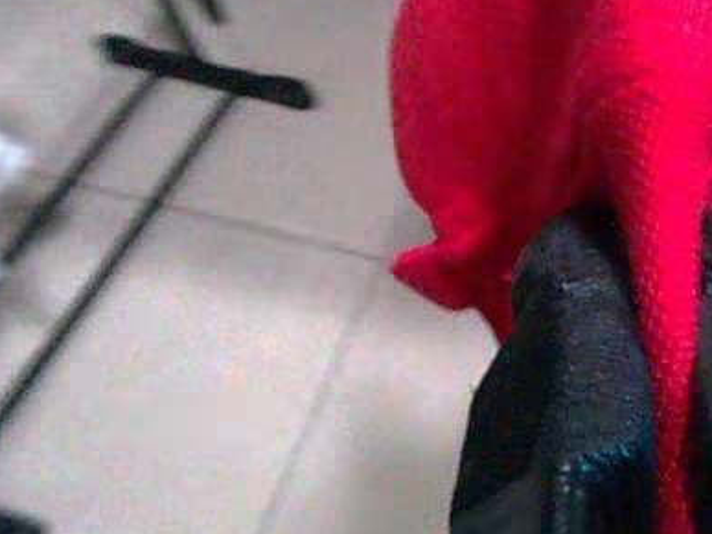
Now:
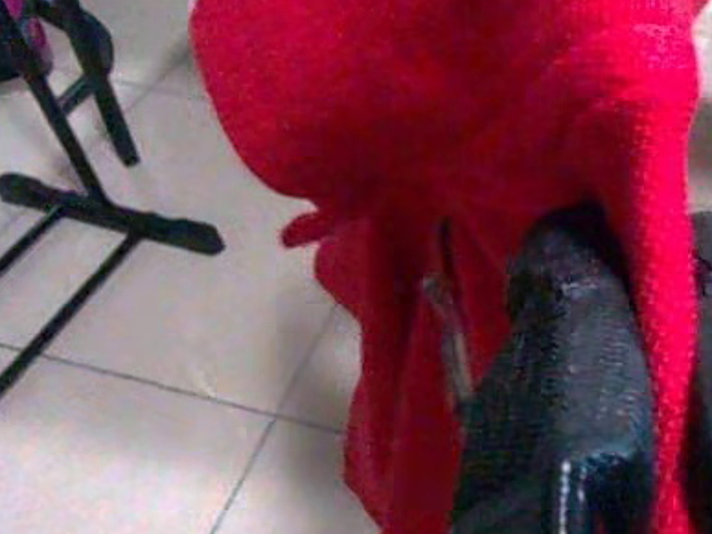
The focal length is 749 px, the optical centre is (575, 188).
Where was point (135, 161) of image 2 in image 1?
[222, 19]
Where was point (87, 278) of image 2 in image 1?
[194, 134]
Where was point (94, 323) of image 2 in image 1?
[206, 175]
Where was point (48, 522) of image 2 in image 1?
[191, 351]
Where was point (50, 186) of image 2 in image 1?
[149, 46]
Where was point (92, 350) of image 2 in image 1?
[207, 200]
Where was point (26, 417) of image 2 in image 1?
[157, 262]
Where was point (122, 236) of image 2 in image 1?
[220, 93]
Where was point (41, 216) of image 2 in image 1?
[144, 75]
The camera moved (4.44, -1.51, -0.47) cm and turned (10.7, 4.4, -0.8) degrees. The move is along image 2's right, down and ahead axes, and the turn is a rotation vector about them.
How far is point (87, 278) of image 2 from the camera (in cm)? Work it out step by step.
Match in image 1: (194, 134)
Lens distortion: small
Corrected for the turn = (194, 134) rotated by (-10.7, -4.4, 0.8) degrees = (117, 269)
Shift in x = 117 - 87 = 30 px
Pixels from centre = 117 - 575 = -458 px
Depth = (focal length * move right - pixels from centre * move ahead) / shift = (749 * 4.44 - (-458) * (-0.47)) / 30 = (3325.56 - 215.26) / 30 = 3110.3 / 30 = 103.7 cm
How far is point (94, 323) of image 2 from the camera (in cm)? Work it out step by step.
Match in image 1: (206, 175)
Lens distortion: small
Corrected for the turn = (206, 175) rotated by (-10.7, -4.4, 0.8) degrees = (125, 313)
Shift in x = 125 - 94 = 31 px
Pixels from centre = 125 - 575 = -450 px
Depth = (focal length * move right - pixels from centre * move ahead) / shift = (749 * 4.44 - (-450) * (-0.47)) / 31 = (3325.56 - 211.5) / 31 = 3114.06 / 31 = 100.5 cm
